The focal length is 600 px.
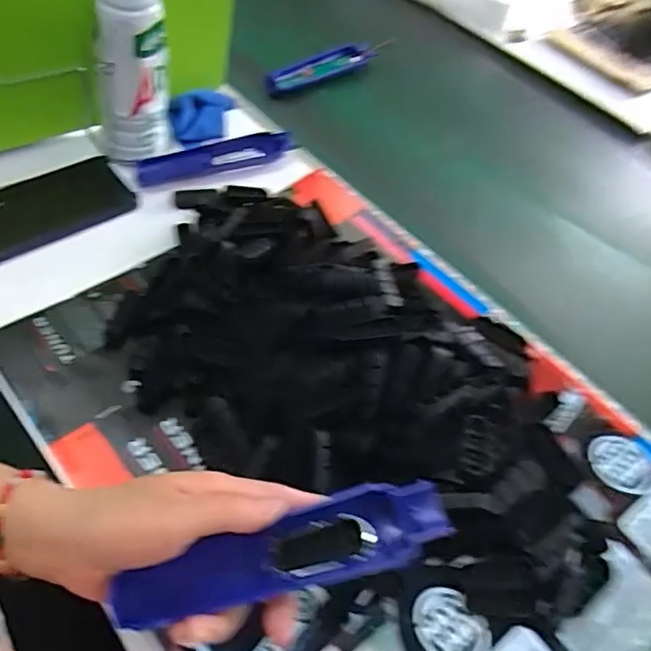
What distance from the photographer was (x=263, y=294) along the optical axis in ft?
1.460

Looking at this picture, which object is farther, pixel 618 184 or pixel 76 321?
pixel 618 184

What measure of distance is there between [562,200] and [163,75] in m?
0.519

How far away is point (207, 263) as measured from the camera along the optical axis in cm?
46.1

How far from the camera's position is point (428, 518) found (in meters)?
0.326

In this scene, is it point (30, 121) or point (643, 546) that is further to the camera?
point (30, 121)

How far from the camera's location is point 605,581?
1.425 ft

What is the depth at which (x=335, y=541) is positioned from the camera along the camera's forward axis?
0.328m

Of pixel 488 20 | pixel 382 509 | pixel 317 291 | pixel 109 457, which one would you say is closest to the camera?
pixel 382 509

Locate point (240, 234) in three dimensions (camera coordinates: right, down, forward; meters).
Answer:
(-0.074, -0.079, 0.503)

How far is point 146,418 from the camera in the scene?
42.4 centimetres

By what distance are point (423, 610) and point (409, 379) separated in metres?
0.143

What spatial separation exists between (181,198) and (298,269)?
6.42 inches

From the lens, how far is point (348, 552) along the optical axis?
0.325 m

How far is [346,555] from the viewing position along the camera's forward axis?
32.4 cm

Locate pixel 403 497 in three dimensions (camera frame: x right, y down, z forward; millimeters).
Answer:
(38, 89, 328)

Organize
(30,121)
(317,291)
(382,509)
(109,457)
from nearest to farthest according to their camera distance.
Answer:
(382,509), (109,457), (317,291), (30,121)

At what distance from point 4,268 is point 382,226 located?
1.147 ft

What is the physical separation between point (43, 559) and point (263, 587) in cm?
11.6

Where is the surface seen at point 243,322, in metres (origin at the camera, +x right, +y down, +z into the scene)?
(-0.062, -0.003, 0.437)

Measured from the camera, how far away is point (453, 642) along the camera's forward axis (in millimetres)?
392

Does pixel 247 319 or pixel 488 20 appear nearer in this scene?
pixel 247 319

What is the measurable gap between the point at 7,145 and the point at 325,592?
1.658 feet
